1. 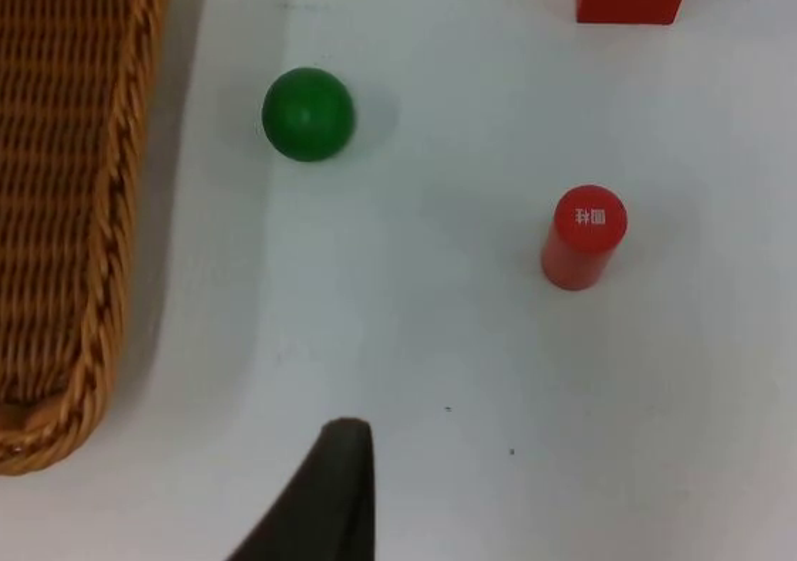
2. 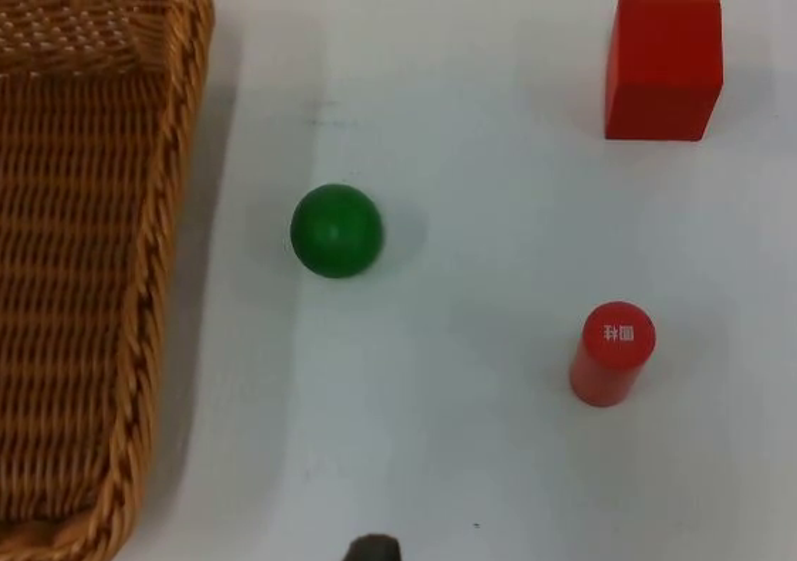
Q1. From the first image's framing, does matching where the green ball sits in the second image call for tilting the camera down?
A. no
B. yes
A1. A

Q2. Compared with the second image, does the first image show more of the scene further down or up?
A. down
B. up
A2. A

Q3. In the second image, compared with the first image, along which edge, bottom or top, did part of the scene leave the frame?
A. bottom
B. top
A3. A

